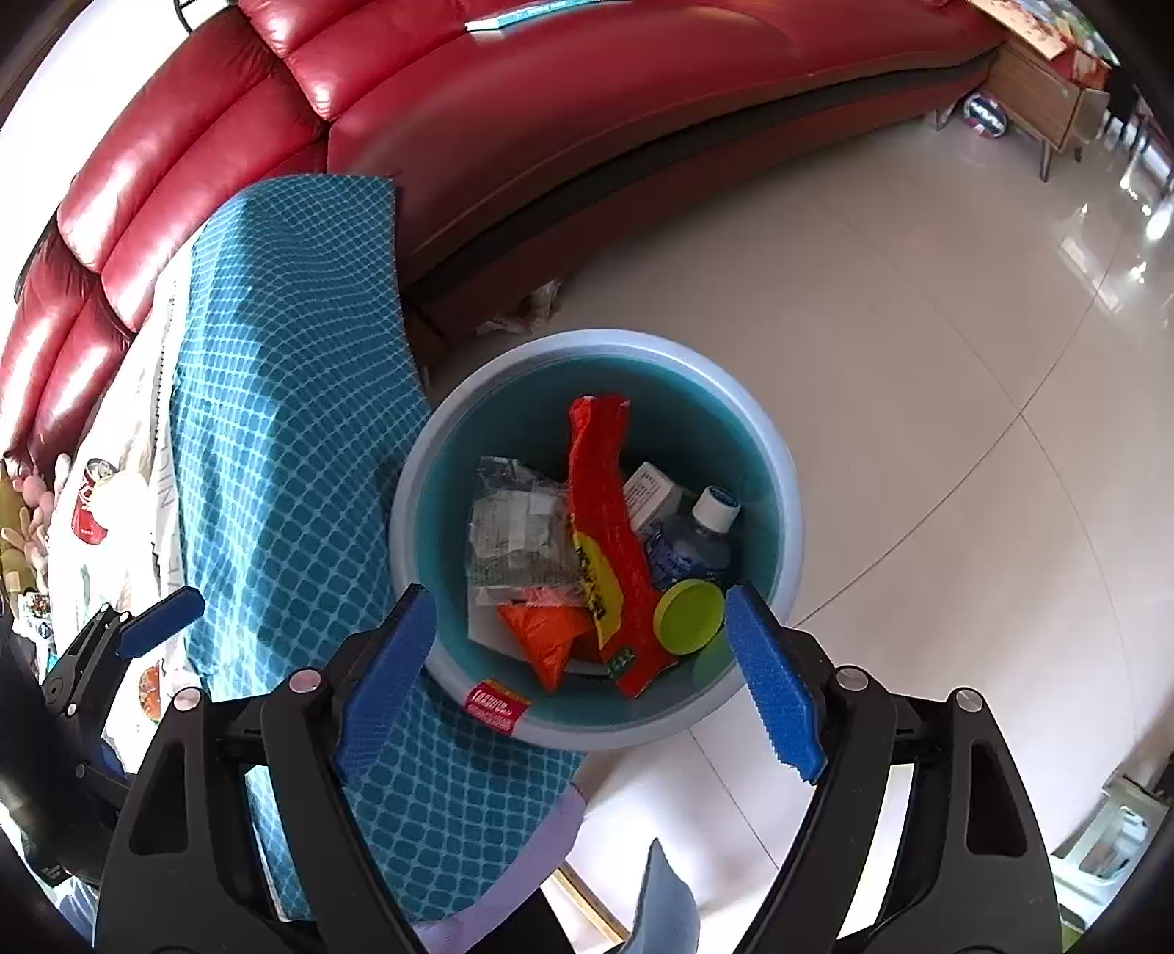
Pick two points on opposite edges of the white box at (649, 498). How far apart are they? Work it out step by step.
True size: about 4.3 cm
Endpoints: (630, 520), (669, 477)
Apparent size = sqrt((669 - 630)^2 + (520 - 477)^2) = 58 px
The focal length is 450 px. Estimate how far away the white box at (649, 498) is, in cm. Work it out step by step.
Distance from the camera = focal length * true size / apparent size = 450 * 4.3 / 58 = 33.4 cm
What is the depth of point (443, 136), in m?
0.428
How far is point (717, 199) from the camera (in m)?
0.765
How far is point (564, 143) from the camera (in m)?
0.446
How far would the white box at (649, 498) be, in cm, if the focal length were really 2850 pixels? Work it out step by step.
Distance from the camera = focal length * true size / apparent size = 2850 * 4.3 / 58 = 211.3 cm
